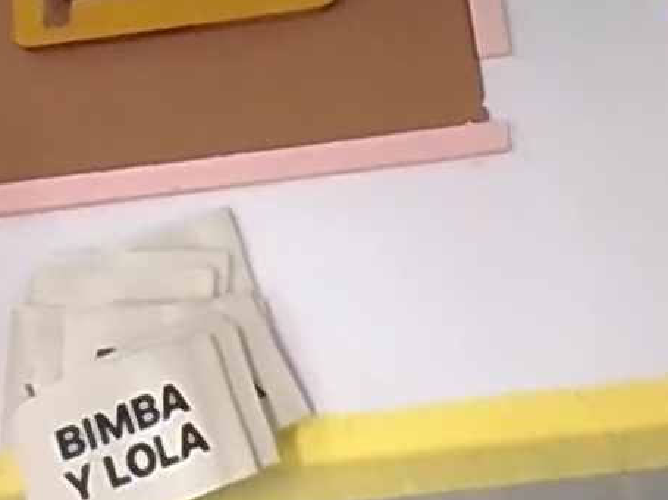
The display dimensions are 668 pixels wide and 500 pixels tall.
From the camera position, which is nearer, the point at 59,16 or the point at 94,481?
the point at 94,481

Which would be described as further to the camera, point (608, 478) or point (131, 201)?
point (131, 201)

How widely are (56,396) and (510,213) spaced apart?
5.48 inches

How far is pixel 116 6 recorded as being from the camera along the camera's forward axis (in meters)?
0.330

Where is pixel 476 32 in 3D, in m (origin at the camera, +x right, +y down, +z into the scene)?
(0.044, -0.068, 0.318)

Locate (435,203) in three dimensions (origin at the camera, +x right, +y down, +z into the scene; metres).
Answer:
(0.030, -0.014, 0.304)

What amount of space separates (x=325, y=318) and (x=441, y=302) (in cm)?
3.4

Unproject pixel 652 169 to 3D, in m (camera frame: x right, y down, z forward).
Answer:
(0.094, -0.024, 0.304)

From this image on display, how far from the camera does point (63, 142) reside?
320 mm

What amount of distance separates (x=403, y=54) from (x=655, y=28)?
7.8 cm

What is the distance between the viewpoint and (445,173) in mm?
307

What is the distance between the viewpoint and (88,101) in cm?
32.4

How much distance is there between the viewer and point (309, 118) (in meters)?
0.312

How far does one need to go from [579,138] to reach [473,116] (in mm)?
32

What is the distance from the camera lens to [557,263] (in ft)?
0.980

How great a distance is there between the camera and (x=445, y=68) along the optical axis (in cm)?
31.5

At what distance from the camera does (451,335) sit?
296 millimetres

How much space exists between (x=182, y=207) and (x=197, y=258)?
0.058 feet

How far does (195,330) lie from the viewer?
0.288 m

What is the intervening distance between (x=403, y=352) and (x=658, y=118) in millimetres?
105
